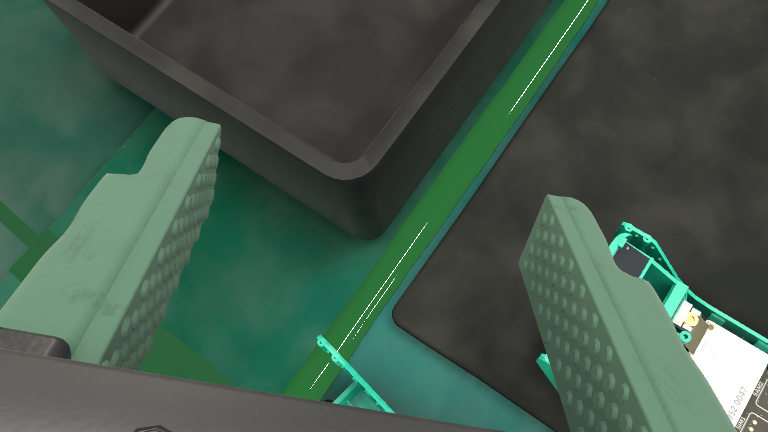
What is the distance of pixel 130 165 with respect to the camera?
409 millimetres

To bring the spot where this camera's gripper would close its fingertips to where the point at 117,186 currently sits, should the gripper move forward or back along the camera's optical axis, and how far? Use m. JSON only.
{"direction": "back", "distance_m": 0.041}

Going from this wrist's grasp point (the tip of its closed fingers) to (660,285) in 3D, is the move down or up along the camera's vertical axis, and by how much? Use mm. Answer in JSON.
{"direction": "down", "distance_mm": 38}

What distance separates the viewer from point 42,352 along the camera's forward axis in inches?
2.93

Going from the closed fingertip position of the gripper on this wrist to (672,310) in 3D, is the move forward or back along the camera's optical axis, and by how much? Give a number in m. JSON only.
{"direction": "forward", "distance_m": 0.158}

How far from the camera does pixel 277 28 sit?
0.432 m

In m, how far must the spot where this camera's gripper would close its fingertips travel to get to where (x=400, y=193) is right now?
0.208

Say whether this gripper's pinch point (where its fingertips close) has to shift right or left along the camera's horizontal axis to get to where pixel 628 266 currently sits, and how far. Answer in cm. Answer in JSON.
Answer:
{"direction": "right", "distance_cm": 11.4}

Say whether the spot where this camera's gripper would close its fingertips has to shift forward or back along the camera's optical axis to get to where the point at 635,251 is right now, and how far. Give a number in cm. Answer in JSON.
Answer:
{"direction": "forward", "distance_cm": 15.9}

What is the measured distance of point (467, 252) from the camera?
0.371 metres

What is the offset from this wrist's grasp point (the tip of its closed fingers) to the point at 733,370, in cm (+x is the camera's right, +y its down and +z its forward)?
(17.0, 7.9, 17.2)

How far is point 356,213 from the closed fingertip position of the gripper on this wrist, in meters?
0.183

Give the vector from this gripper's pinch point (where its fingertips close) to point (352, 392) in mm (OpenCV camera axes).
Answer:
(-15, 94, 188)

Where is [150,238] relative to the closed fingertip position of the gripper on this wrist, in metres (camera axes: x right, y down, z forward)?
(-0.035, 0.008, -0.049)

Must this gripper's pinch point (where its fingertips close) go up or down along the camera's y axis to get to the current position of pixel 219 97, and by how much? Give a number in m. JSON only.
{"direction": "up", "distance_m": 0.050}

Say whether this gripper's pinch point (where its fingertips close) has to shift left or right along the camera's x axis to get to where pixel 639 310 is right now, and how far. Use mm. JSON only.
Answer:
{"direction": "right", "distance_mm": 46}

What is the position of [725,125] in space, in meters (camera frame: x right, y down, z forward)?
(0.197, -0.052, 0.386)

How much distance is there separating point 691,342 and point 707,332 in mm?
12

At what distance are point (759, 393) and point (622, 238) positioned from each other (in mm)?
104
